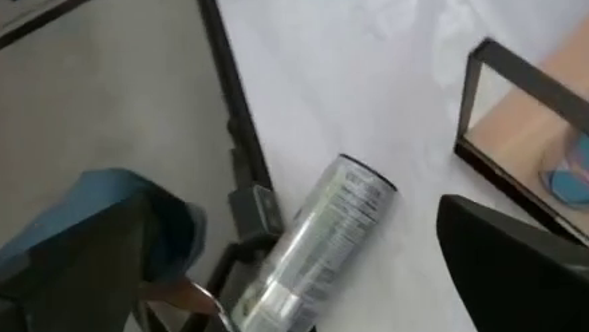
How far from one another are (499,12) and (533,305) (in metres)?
0.371

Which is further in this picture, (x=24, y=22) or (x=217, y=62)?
(x=24, y=22)

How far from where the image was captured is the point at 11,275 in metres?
0.062

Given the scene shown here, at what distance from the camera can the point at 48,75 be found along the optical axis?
1.080 m

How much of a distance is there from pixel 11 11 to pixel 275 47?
43.72 inches

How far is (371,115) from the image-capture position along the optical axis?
39.6 centimetres

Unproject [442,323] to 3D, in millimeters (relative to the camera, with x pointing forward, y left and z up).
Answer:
(343, -111, -118)

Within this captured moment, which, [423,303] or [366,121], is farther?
[366,121]

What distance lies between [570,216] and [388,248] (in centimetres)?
12.8

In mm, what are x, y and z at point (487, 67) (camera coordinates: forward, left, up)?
(213, -92, 47)

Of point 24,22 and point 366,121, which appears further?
point 24,22

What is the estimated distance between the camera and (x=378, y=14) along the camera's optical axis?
41.8 centimetres

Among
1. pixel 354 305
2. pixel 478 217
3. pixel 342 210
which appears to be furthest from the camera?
pixel 354 305

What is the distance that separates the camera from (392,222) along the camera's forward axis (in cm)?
37.0

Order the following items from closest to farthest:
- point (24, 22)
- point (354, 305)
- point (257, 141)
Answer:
point (354, 305) → point (257, 141) → point (24, 22)

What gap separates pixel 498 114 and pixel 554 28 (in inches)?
4.34

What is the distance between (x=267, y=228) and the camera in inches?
13.75

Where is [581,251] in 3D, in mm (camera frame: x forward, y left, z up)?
(76, -47, -14)

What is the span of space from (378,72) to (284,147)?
0.365 feet

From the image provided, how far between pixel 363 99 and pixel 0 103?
112.7 centimetres

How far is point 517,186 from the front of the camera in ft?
1.057

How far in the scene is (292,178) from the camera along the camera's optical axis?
40.3 cm

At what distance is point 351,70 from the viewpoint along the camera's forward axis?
412mm
